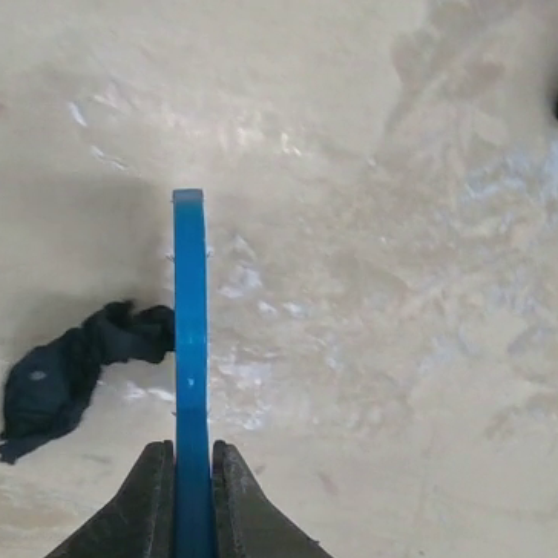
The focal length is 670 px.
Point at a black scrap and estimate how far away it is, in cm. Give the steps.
Position in the image: (66, 376)
Opposite edges: (3, 428), (160, 305)
Apparent size = sqrt((160 - 3)**2 + (428 - 305)**2) = 199 px
Physical size ~ 7.7 cm
Depth = focal length * physical size / apparent size = 670 * 7.7 / 199 = 25.9 cm
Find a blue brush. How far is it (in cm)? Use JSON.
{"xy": [189, 339], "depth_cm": 14.3}
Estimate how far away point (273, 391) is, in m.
0.29
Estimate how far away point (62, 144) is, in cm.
23.5
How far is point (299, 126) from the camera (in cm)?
25.1
